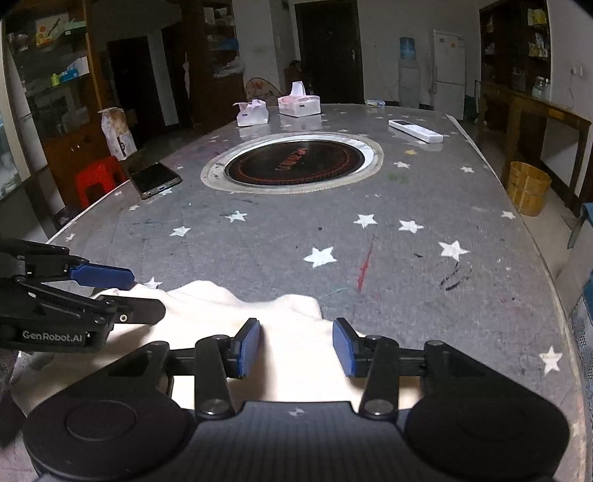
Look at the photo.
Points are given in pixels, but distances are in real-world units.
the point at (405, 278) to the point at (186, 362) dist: 0.179m
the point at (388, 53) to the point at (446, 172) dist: 4.615m
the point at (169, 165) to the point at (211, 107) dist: 3.499m
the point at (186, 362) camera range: 0.086m
